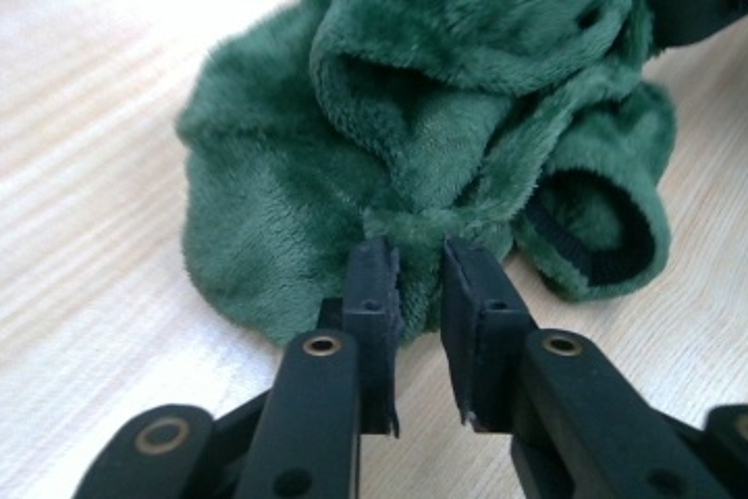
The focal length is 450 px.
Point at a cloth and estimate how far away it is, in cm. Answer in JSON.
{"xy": [414, 121], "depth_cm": 11.9}
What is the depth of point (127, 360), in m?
0.133
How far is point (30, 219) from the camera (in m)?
0.145
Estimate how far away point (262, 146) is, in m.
0.115
